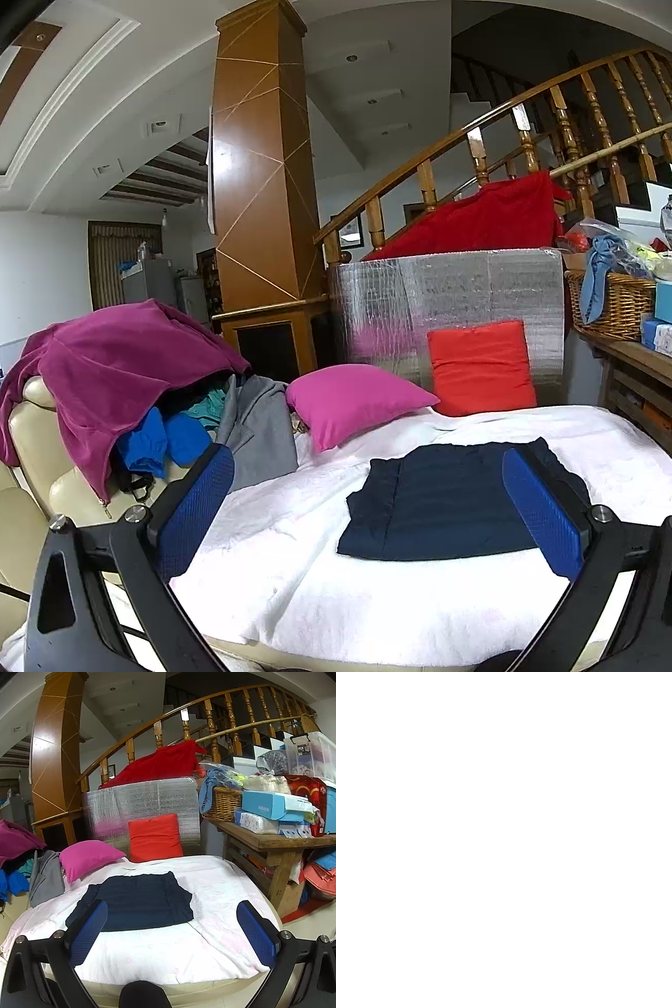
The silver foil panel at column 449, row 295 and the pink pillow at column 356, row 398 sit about 66.0 centimeters from each other.
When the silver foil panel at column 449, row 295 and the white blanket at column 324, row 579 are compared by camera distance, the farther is the silver foil panel.
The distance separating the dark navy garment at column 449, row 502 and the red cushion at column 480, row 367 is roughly 72.8 centimeters.
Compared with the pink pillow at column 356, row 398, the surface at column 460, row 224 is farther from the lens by 30.7 centimeters.
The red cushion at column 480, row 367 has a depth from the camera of 113.0 centimeters.
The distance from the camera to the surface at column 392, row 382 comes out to 96.1 centimeters.
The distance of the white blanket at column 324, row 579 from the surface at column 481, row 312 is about 114.8 centimeters.
